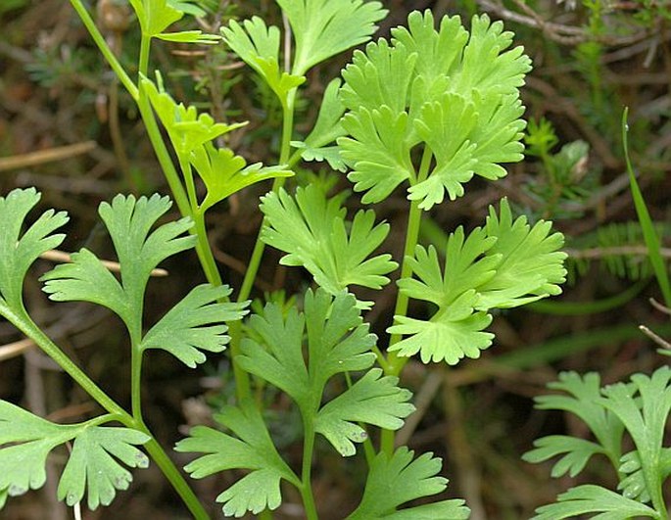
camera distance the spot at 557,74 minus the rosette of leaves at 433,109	9.9 centimetres
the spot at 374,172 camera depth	25.0 centimetres
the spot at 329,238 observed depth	25.7 centimetres
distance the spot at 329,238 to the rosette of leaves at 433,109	3.3 centimetres
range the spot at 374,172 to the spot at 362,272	1.9 centimetres
